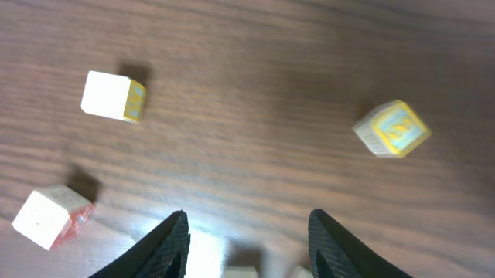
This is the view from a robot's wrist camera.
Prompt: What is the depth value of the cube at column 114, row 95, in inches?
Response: Around 7.1 in.

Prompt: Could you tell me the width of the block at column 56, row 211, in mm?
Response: Around 43 mm.

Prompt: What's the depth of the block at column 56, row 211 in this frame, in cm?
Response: Around 17.5 cm.

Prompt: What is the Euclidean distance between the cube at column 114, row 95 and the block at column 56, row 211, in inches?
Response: Around 3.6 in.

